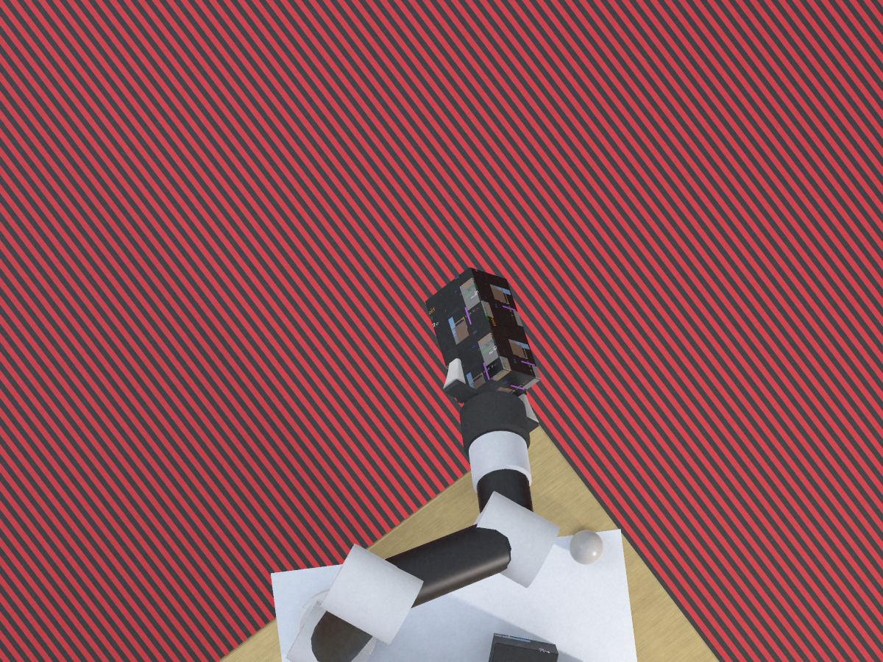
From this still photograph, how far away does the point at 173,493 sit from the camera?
12.110 ft

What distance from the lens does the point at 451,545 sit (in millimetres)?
2538

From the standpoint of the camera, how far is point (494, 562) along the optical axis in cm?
256.0

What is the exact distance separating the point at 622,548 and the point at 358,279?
87.9 cm

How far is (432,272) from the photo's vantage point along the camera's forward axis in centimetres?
368.6

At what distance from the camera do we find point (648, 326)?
3687 millimetres

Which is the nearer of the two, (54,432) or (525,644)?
(525,644)

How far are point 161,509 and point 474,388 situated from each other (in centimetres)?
107.6

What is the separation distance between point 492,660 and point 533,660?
1.79 inches

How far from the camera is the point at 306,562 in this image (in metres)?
3.69

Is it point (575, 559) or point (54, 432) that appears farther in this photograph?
point (54, 432)

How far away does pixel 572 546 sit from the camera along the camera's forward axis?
2908mm

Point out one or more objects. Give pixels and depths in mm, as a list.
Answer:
- ball [586,547]: 2898 mm

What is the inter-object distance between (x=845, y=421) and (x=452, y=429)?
0.57 m

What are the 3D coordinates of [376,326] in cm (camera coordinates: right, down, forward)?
(-9.4, -0.6, 368.7)

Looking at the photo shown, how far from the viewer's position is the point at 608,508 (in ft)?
12.11

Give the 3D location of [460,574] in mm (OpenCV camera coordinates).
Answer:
(19, 242, 2532)

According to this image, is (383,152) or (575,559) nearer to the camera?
(575,559)
